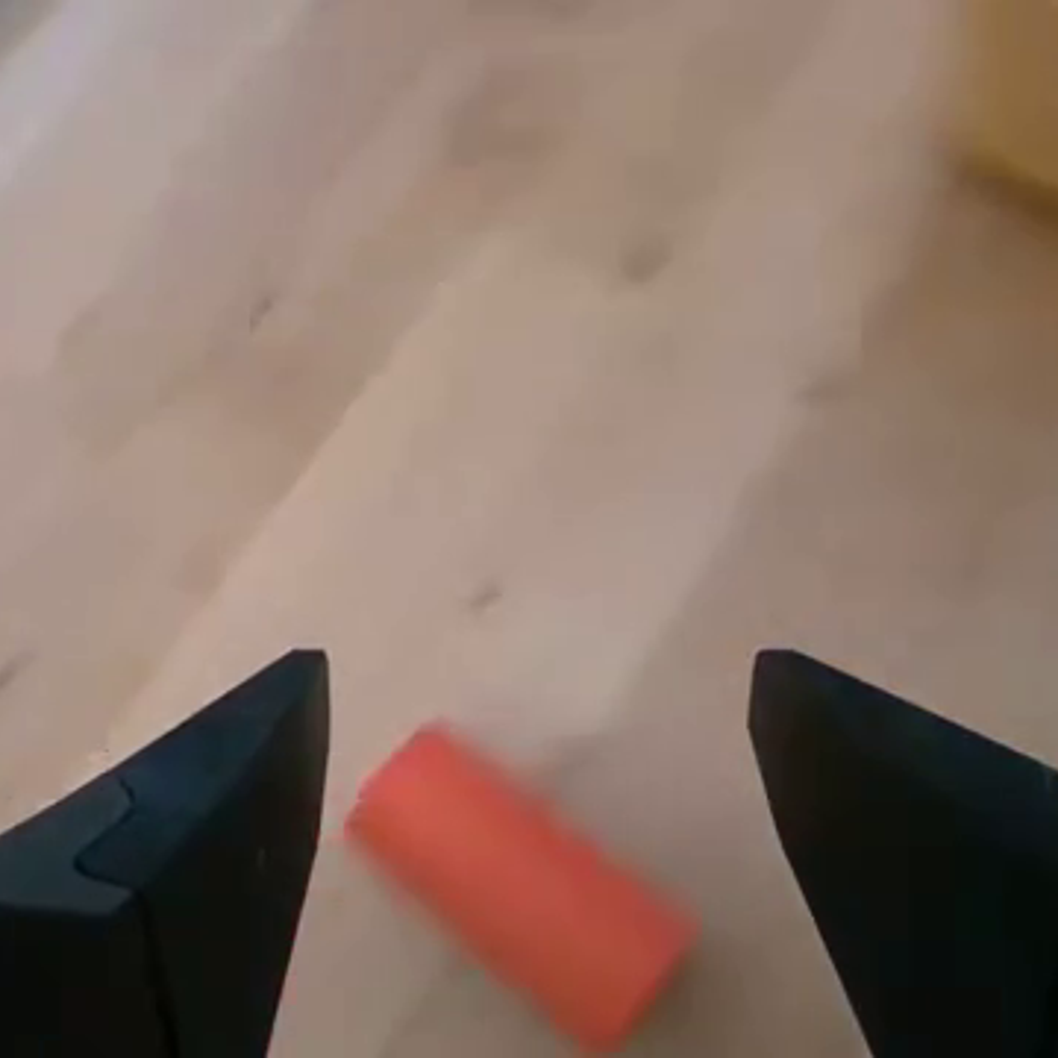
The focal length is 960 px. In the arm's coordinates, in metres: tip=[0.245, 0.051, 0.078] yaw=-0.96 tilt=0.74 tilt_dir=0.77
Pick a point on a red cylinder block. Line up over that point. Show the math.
Red cylinder block: at (518, 886)
Going straight down, the gripper lands at: (560, 796)
Error right in the picture ≈ -0.006 m
Error up in the picture ≈ -0.018 m
Picture right, in the arm's axes = (cos(yaw), sin(yaw)) = (cos(-0.96), sin(-0.96)) = (0.574, -0.819)
Picture up, in the arm's axes = (-sin(yaw), cos(yaw)) = (0.819, 0.574)
Move = error right · picture right + error up · picture up = -0.006 · (0.574, -0.819) + (-0.018) · (0.819, 0.574) = (-0.018, -0.005) m
Target = tip + move = (0.245, 0.051) + (-0.018, -0.005) = (0.227, 0.046) m
Length of the move = √((-0.018)² + (-0.005)²) = 0.019 m
Already lined up (within 0.02 m)? 0.019 < 0.02, so yes
